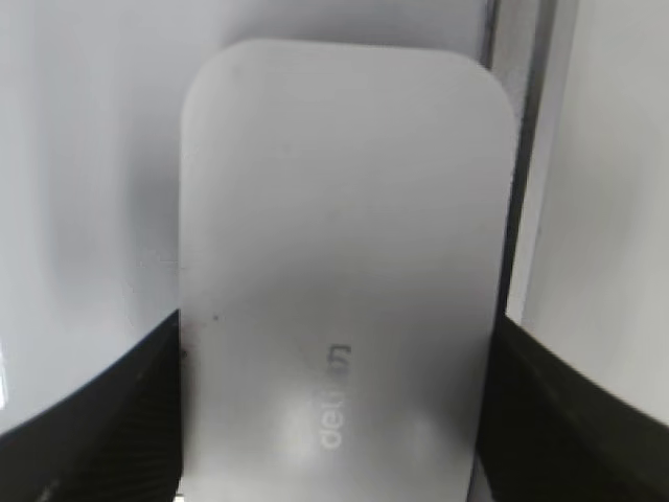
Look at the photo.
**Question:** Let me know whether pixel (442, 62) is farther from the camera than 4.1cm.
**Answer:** Yes

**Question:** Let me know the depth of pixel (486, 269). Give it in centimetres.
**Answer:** 9.6cm

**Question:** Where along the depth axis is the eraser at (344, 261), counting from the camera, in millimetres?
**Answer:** 94mm

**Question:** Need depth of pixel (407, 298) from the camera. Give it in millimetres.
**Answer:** 95mm

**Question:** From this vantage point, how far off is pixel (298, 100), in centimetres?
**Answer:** 9.0cm

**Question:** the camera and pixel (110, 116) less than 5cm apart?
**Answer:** No

